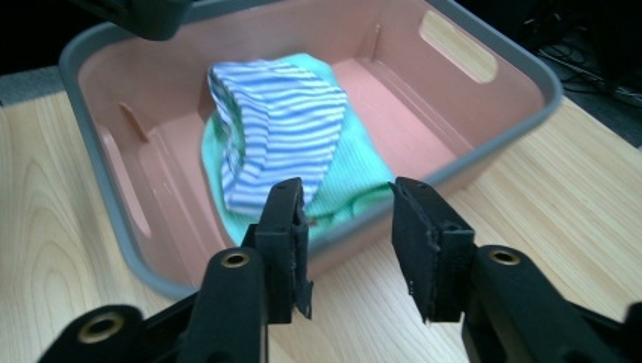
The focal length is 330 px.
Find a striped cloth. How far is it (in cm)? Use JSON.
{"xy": [279, 106], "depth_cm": 25.2}
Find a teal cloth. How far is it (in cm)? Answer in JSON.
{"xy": [353, 189], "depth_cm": 21.4}
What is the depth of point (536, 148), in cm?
29.7
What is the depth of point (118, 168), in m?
0.181
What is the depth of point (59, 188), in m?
0.238
